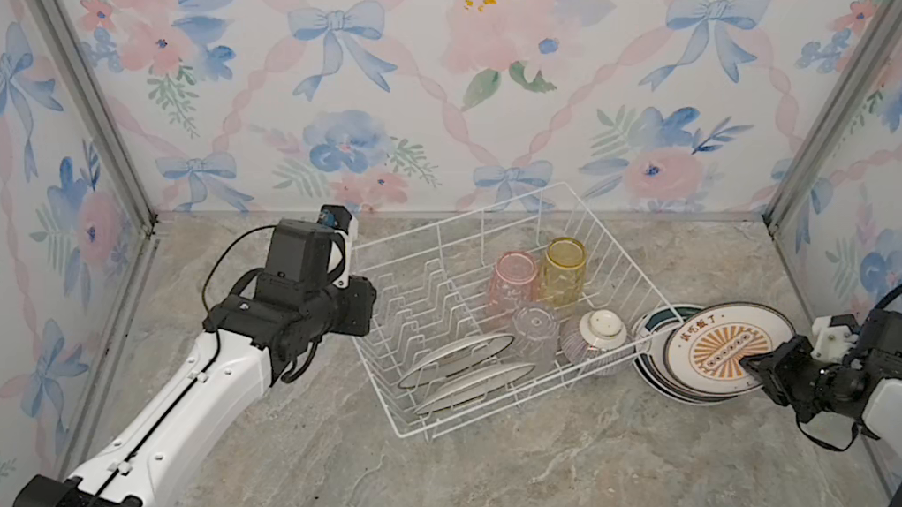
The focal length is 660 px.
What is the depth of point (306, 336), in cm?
63.9
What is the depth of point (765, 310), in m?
0.964
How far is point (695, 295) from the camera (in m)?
1.124
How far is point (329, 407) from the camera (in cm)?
98.5
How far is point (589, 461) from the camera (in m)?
0.932
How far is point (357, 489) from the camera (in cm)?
90.4
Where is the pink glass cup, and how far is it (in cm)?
(513, 294), 103.2 cm
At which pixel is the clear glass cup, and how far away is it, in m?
(529, 338), 0.932 m
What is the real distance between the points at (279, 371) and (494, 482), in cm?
43.0
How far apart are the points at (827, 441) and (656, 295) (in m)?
0.294
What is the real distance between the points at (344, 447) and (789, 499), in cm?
61.5
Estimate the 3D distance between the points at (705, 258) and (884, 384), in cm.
54.8
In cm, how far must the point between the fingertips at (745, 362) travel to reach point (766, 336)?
5.0
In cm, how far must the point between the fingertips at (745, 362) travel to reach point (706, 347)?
6.0
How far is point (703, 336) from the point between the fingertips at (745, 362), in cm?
8.0
